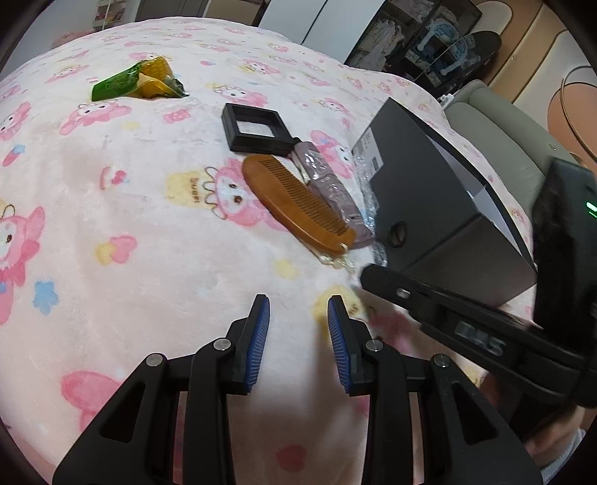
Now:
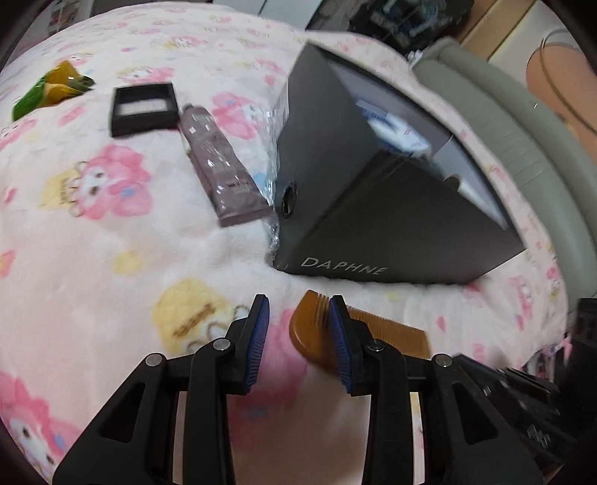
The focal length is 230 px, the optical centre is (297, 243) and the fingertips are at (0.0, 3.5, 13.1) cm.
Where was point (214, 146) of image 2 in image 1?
[332, 182]
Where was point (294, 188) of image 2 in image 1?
[404, 227]
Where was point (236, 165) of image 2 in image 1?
[350, 200]
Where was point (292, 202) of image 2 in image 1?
[401, 236]
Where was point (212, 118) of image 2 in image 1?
[320, 155]
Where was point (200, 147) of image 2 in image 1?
[322, 181]
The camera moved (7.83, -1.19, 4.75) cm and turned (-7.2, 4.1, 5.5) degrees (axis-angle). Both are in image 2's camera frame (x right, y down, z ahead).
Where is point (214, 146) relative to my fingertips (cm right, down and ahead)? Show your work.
Same point in image 1: (332, 182)
Lens distortion: too large to triangulate
Depth ≈ 16.3 cm
Right of the camera ≈ -6.6 cm
Down from the camera ≈ -7.7 cm
From the fingertips = (right, down, depth) − fingertips = (-6.6, -7.7, 16.3) − (0.0, 3.5, 13.1) = (-6.6, -11.2, 3.2) cm
Is that point where the fingertips would close? no
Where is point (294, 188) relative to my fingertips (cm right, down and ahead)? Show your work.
Same point in image 1: (404, 227)
Lens distortion: too large to triangulate
Depth ≈ 14.2 cm
Right of the camera = (x − centre x) × depth / focal length = (294 − 297) × 14.2 / 230 = -0.2 cm
Down from the camera = (y − centre y) × depth / focal length = (188 − 243) × 14.2 / 230 = -3.4 cm
From the fingertips = (right, down, depth) − fingertips = (-0.2, -3.4, 14.2) − (0.0, 3.5, 13.1) = (-0.2, -6.9, 1.1) cm
Is that point where the fingertips would close? no
